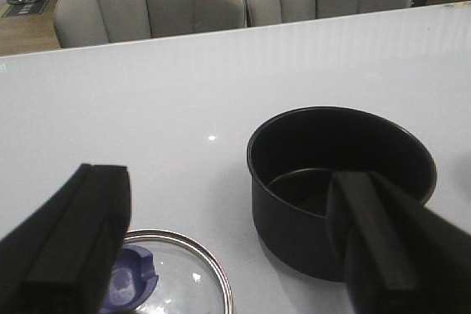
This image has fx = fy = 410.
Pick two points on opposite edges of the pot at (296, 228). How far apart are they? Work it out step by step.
True size ≈ 17.7 cm
Opposite edges: (261, 241), (388, 121)
Size in pixels = √((388 − 261)² + (241 − 121)²) = 175 px
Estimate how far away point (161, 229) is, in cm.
43.0
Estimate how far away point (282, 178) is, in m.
0.479
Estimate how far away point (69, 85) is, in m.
0.709
